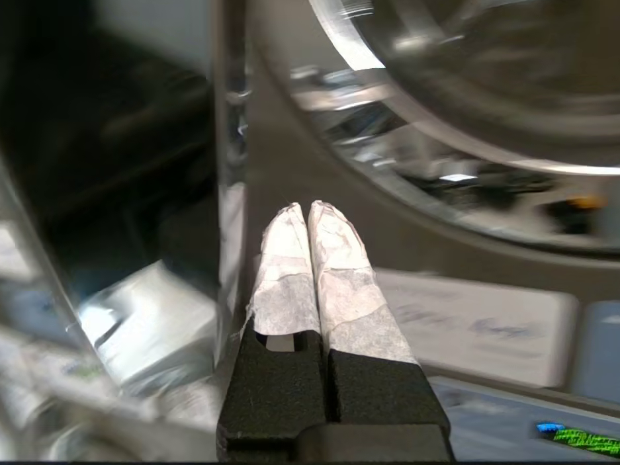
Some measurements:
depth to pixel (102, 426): 82 cm.
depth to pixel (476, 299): 38 cm.
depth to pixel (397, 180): 37 cm.
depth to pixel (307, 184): 41 cm.
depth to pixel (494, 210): 35 cm.
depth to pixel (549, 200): 33 cm.
